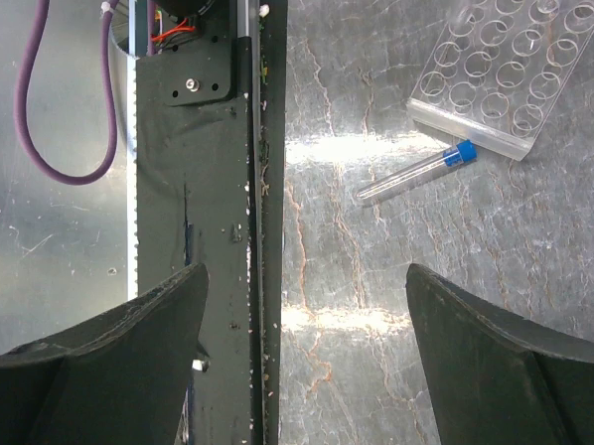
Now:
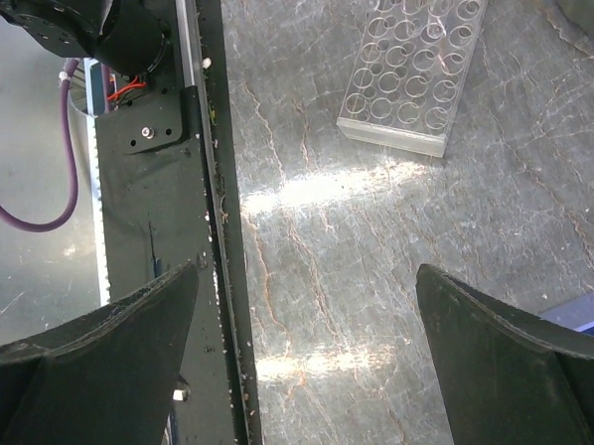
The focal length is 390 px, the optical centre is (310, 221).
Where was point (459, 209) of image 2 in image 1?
[535, 224]
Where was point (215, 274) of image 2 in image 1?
[248, 250]
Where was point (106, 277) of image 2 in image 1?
[135, 234]
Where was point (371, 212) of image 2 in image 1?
[432, 211]
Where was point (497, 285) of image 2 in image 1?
[563, 316]
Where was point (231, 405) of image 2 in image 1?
[251, 386]
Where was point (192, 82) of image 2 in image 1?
[246, 33]
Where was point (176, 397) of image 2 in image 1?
[195, 367]
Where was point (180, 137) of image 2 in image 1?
[227, 95]
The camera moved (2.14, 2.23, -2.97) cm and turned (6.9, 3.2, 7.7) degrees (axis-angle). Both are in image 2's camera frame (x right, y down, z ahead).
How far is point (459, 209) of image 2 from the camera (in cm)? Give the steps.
Same point in image 1: (535, 224)
Lens distortion: small
Without the rotation = (535, 224) rotated by (-6.9, -3.2, -7.7) degrees = (509, 242)
Shift in x = 509 - 459 = 50 px
Pixels from centre = 509 - 310 = 199 px
Depth = (focal length × move right - pixels from centre × move ahead) / shift = (390 × 2.14 - 199 × (-2.97)) / 50 = (834.6 - (-591.03)) / 50 = 1425.63 / 50 = 28.5 cm
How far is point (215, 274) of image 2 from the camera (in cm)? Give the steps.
Same point in image 1: (248, 250)
Lens distortion: small
Without the rotation = (248, 250) rotated by (-6.9, -3.2, -7.7) degrees = (232, 308)
Shift in y = 308 - 274 = 34 px
Pixels from centre = 308 - 221 = 87 px
Depth = (focal length × move down - pixels from centre × move ahead) / shift = (390 × 2.23 - 87 × (-2.97)) / 34 = (869.7 - (-258.39)) / 34 = 1128.09 / 34 = 33.2 cm
